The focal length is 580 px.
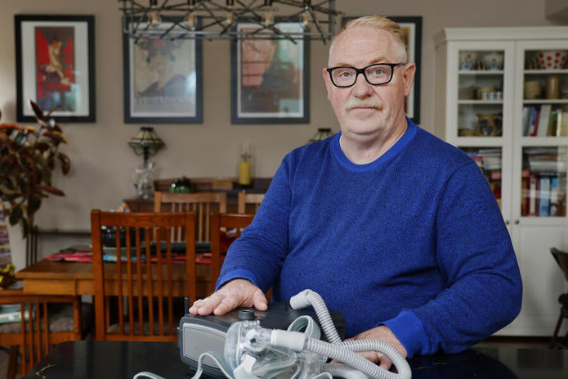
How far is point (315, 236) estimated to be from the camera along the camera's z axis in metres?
1.26

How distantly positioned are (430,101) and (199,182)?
1800mm

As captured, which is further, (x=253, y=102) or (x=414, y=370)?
(x=253, y=102)

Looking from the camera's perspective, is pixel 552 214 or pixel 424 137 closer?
pixel 424 137

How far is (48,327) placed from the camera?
248cm

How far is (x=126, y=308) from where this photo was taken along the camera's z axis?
349 cm

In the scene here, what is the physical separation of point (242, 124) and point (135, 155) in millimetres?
837

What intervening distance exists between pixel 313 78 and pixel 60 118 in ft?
6.24

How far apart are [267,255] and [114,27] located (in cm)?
350

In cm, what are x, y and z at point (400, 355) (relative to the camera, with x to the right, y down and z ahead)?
(17, 24, 85)

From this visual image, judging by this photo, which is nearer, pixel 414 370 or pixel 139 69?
pixel 414 370

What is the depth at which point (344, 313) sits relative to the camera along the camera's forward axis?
46.8 inches

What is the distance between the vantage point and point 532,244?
151 inches

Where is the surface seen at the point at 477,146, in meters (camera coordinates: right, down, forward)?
(1.29, -0.28, 3.88)

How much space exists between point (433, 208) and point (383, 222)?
102 mm

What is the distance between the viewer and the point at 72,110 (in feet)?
14.2

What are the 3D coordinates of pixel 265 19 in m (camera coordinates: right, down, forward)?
(-0.09, -0.80, 2.75)

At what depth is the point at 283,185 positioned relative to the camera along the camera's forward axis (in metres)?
1.37

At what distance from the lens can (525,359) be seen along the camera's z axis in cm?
100

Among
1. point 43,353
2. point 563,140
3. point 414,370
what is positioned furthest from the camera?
point 563,140

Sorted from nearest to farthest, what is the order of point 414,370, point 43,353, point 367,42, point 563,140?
point 414,370 → point 367,42 → point 43,353 → point 563,140

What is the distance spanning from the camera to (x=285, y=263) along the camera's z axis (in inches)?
51.5

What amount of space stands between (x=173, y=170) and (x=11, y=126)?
1.14 metres
